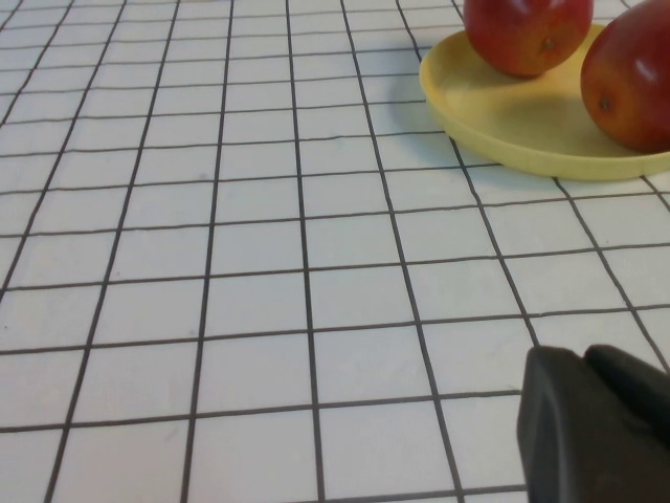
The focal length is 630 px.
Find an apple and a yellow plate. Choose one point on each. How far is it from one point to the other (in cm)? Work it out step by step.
Apple: at (525, 37), depth: about 40.6 cm
Yellow plate: at (534, 126), depth: about 40.7 cm
Gap in the image plane: about 5.7 cm
Depth gap = 40.7 - 40.6 = 0.1 cm
Straight-line distance = sqrt(gap in the image plane^2 + depth gap^2) = sqrt(5.7^2 + 0.1^2) = 5.7 cm
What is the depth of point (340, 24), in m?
0.54
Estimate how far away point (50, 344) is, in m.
0.29
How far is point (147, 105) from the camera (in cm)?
44.3
